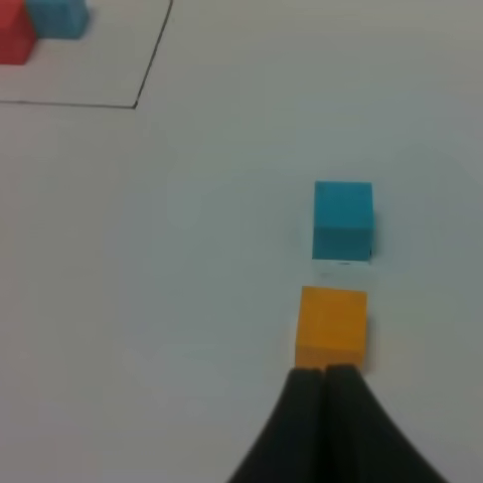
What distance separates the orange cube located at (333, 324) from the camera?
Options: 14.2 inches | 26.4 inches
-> 14.2 inches
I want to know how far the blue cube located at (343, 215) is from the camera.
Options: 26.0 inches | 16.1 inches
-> 16.1 inches
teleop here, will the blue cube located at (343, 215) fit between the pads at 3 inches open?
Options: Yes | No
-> Yes
